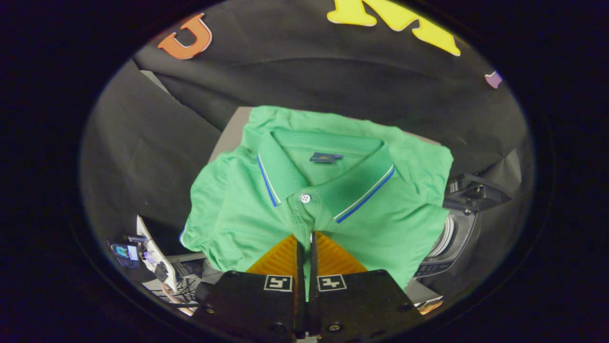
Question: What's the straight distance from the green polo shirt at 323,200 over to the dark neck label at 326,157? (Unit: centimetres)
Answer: ~5.8 cm.

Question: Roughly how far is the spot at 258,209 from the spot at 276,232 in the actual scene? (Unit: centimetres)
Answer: ~3.8 cm.

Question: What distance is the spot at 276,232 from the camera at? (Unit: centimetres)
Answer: ~15.9 cm.

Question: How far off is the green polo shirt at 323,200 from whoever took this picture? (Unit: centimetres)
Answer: ~16.0 cm.

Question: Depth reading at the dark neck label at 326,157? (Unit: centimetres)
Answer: ~18.0 cm.

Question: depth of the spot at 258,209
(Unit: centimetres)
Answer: ~17.0 cm.

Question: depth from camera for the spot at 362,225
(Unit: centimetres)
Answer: ~15.3 cm.

